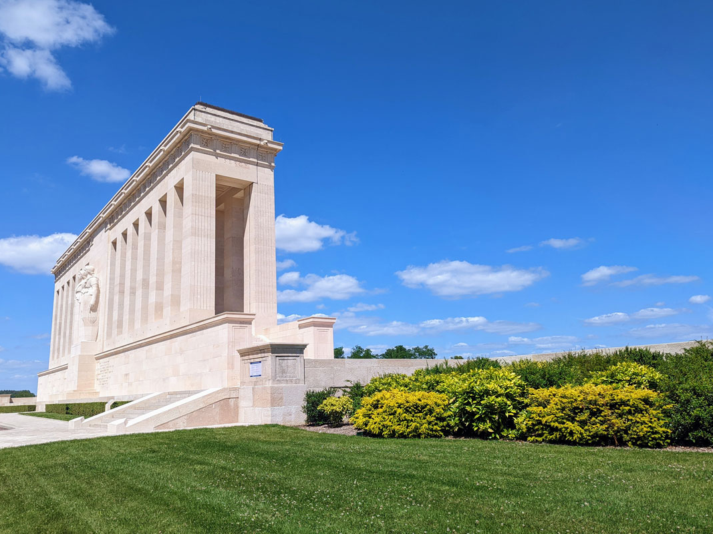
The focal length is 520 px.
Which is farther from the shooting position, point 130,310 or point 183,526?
point 130,310

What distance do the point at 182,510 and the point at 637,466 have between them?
6398 mm

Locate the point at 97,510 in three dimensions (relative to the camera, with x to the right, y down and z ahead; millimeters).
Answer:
(-3329, 3136, 6654)

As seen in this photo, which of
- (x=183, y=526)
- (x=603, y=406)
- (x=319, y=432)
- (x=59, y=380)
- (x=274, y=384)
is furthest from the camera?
(x=59, y=380)

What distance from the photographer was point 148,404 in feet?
67.5

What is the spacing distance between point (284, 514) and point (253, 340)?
51.1ft

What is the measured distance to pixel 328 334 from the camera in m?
23.1

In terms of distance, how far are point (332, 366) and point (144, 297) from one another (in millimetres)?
20936

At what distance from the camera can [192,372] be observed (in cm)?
2319

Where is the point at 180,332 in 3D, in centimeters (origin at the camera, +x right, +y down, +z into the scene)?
(-851, 319, 2506)

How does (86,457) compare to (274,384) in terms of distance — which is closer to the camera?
(86,457)

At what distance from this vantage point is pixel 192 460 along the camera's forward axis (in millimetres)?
9655

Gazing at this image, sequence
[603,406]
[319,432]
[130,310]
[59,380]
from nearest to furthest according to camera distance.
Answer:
[603,406] → [319,432] → [130,310] → [59,380]

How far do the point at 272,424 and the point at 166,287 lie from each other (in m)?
17.8

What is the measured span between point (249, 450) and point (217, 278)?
2621 centimetres

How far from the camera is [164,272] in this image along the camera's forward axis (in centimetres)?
3271

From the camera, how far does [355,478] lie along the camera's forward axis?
24.5 feet

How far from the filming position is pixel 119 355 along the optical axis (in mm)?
34696

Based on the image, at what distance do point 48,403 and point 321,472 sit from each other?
4173 centimetres

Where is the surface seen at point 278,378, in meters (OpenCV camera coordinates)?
(-2.48, 3.58, 16.50)

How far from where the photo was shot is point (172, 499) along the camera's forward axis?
270 inches

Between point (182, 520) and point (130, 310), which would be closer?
point (182, 520)

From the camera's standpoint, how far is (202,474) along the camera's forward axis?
326 inches
